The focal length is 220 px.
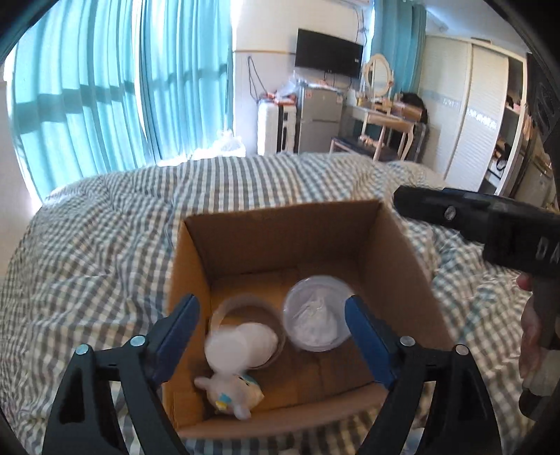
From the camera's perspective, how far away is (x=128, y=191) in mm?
419

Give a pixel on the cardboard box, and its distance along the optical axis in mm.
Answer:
[280, 223], 223 mm

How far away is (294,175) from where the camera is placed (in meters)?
0.456

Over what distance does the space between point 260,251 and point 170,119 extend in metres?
2.186

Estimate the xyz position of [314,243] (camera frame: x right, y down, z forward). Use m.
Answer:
(0.052, 0.004, 0.256)

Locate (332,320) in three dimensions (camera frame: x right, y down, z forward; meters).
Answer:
(0.050, 0.067, 0.163)

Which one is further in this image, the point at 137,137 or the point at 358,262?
the point at 137,137

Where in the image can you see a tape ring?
(245,308)

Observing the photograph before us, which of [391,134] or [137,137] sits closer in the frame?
[137,137]

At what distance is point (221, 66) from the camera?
1.544m

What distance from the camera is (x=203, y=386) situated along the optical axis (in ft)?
0.460

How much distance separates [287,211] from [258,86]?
2.078 m

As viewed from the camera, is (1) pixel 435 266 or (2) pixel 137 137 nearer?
(1) pixel 435 266

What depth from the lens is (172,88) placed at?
5.063 ft

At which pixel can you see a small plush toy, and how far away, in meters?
(233, 392), 0.140 meters

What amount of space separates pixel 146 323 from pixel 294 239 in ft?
0.670

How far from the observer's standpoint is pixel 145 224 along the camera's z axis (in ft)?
1.104

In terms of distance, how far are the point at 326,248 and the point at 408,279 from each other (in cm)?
11.3

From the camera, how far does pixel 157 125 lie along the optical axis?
5.693 feet

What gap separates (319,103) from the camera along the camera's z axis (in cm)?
157.9

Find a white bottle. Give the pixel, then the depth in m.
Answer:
[242, 347], 0.136 m
